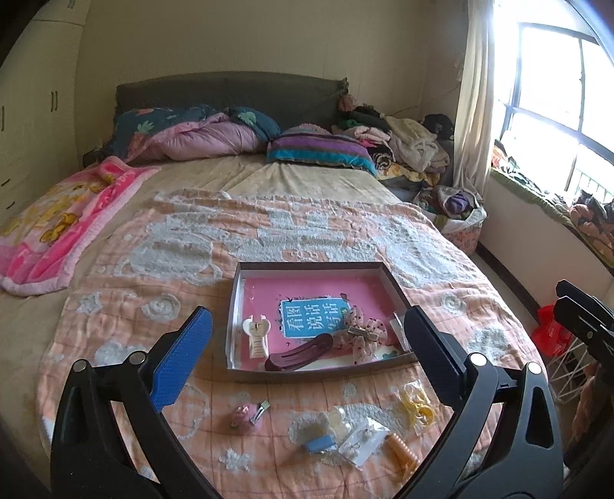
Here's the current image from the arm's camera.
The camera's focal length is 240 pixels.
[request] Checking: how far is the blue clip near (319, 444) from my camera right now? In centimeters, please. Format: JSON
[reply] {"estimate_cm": 18.7}
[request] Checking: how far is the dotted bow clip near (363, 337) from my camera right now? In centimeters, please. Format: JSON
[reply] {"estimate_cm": 32.6}
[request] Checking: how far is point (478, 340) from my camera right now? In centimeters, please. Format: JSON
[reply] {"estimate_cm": 35.6}
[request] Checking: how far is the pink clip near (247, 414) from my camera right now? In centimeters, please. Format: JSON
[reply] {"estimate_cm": 21.2}
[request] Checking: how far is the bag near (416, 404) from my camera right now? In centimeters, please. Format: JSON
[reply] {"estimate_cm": 25.2}
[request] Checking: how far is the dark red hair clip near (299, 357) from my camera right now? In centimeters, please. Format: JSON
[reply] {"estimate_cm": 30.9}
